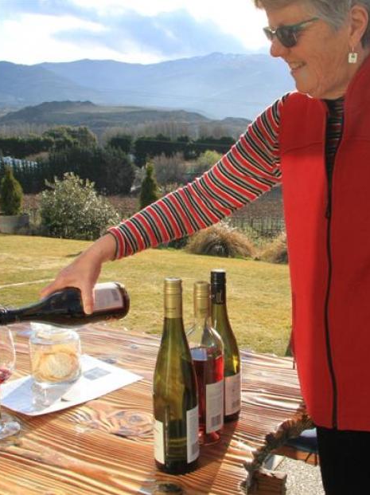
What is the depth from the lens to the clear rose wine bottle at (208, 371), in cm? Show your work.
Edge pixels: (197, 281), (218, 439)
Actual size parallel to the image plane: about 37.6 cm
Size in the image = sqrt((218 - 197)^2 + (439 - 281)^2) = 159 px
Focal length: about 540 px
Distance = focal length * actual size / size in the image = 540 * 37.6 / 159 = 127.7 cm
